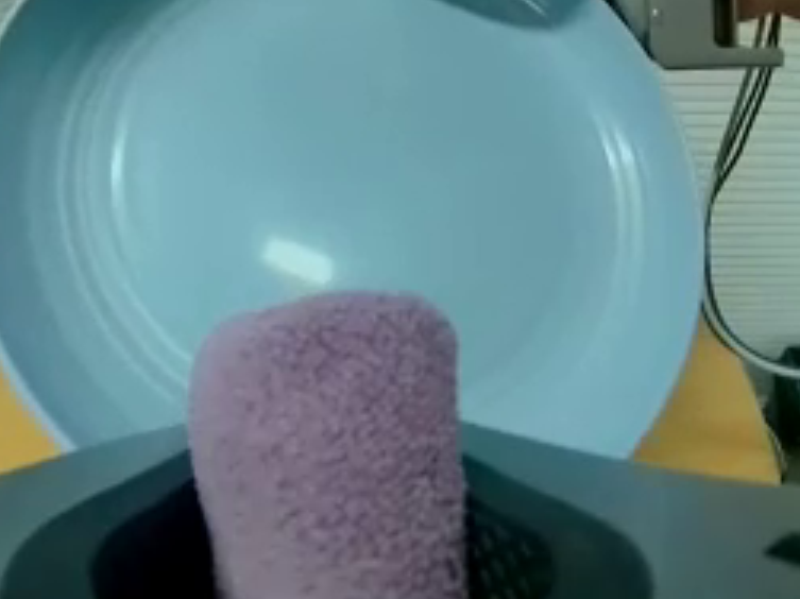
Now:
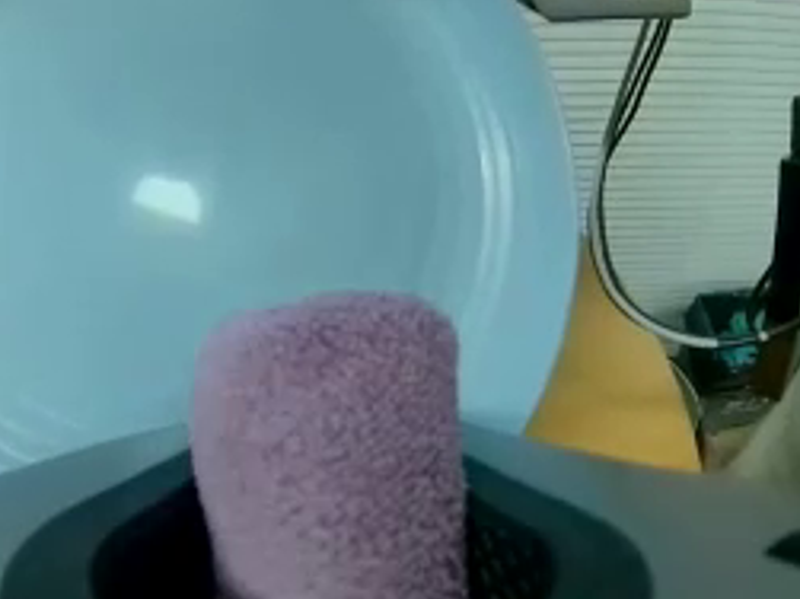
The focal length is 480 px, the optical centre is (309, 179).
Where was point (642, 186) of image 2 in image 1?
[749, 227]
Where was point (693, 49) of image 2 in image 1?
[795, 96]
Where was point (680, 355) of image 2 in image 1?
[767, 389]
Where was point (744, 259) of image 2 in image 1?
out of view
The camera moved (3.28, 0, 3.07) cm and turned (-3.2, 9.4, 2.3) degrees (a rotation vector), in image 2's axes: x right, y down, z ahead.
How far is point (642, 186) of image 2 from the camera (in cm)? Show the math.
In image 1: (749, 227)
Lens distortion: too large to triangulate
Estimated depth ≈ 70.9 cm
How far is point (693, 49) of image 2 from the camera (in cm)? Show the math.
In image 1: (795, 96)
Lens distortion: too large to triangulate
Estimated depth ≈ 57.6 cm
